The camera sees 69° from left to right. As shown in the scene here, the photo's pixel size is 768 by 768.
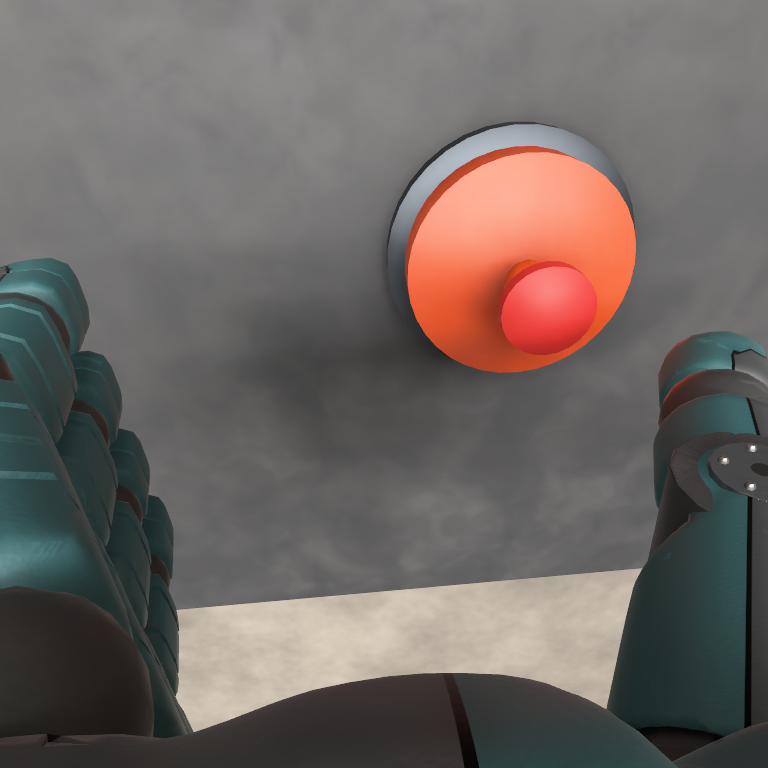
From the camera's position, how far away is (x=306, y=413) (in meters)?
0.314

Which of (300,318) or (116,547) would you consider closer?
(116,547)

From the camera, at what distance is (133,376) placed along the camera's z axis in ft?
0.975

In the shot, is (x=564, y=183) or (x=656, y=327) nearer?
(x=564, y=183)

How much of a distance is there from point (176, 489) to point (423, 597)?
151.5cm

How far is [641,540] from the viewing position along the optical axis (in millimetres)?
378

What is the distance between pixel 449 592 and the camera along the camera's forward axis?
170.4 centimetres

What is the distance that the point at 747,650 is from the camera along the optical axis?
3.03 inches

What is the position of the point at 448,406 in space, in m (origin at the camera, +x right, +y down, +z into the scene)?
(0.037, 0.013, 0.315)

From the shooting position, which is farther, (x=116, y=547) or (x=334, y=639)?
(x=334, y=639)

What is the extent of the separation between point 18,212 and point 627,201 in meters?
0.274

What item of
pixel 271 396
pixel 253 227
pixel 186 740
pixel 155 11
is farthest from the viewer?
pixel 271 396

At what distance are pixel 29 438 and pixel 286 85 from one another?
0.672ft

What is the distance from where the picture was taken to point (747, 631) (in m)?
0.079

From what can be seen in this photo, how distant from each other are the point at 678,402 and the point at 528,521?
23.5 centimetres

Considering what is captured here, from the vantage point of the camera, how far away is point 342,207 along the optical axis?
0.256 meters

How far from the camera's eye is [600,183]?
0.737ft

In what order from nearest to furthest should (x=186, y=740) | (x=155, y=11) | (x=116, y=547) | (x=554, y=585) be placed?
1. (x=186, y=740)
2. (x=116, y=547)
3. (x=155, y=11)
4. (x=554, y=585)

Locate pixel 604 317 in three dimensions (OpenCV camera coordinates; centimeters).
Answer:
(10.1, -3.1, 25.5)

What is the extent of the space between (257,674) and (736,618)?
6.859 ft

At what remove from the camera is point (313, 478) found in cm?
33.8

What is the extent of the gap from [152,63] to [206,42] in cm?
2.4

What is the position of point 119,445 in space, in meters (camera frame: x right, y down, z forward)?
(-0.082, 0.019, 0.171)
